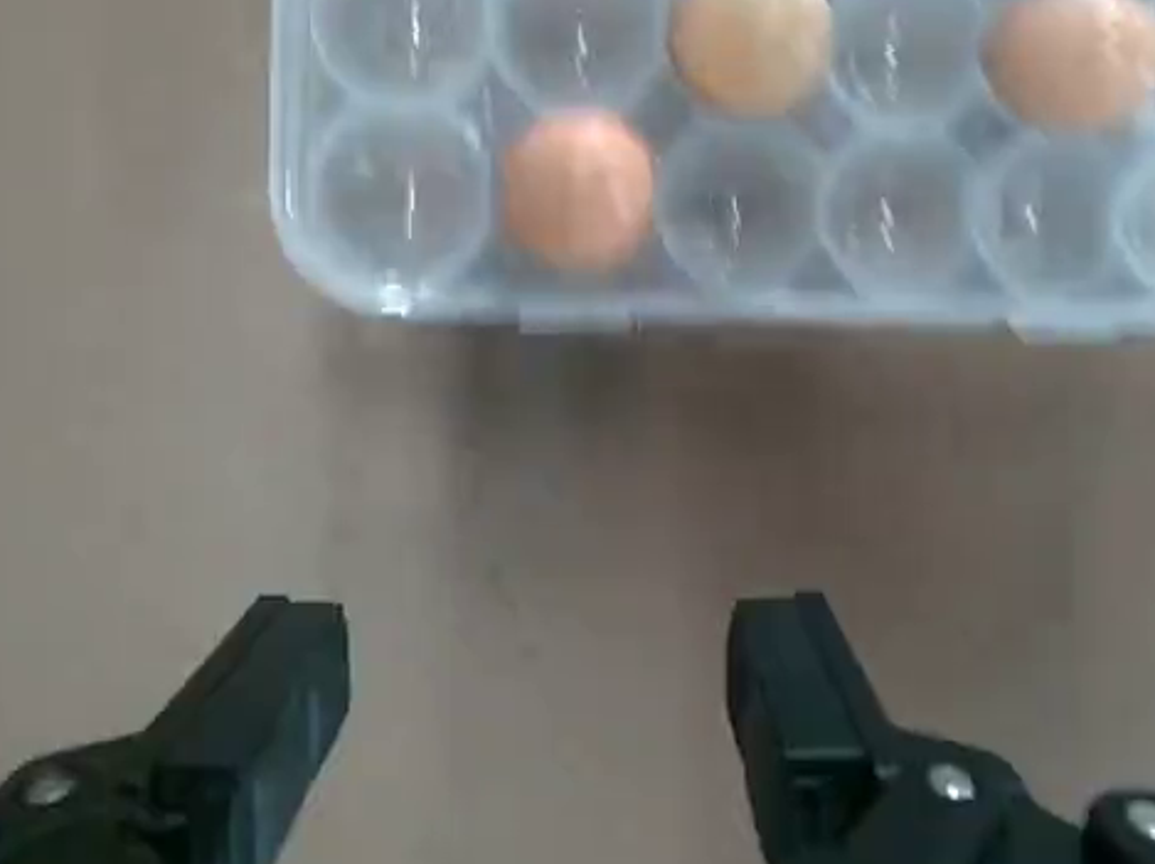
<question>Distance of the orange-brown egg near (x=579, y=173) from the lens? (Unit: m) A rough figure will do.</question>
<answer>0.24 m from the camera.</answer>
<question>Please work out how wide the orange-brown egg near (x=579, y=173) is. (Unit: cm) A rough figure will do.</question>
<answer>It's about 4 cm across.</answer>
